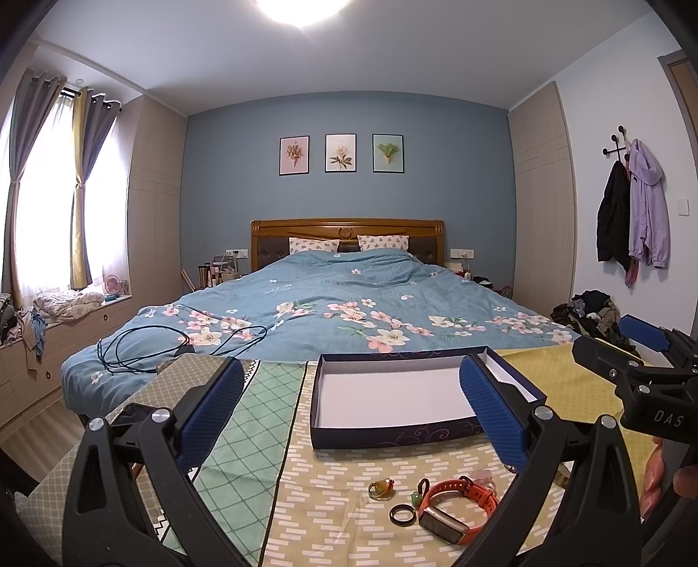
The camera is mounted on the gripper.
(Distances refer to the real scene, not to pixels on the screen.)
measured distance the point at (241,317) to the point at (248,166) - 2.0 m
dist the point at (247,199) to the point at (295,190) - 0.5 m
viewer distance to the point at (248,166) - 2.4 m
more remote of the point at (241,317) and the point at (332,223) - The point at (332,223)
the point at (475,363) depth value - 0.1 m
